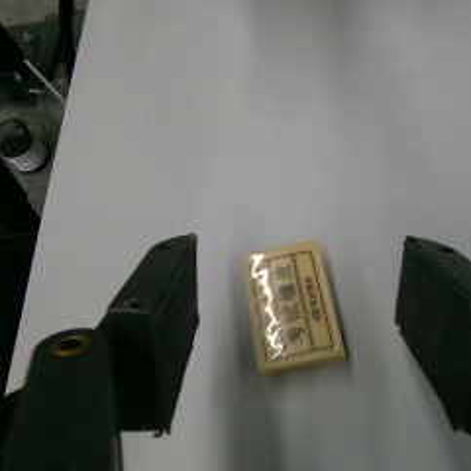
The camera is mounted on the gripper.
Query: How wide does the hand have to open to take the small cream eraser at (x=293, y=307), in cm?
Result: 2.2 cm.
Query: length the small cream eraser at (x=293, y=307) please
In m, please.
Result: 0.033 m.
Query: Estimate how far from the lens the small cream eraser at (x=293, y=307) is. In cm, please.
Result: 11.3 cm.
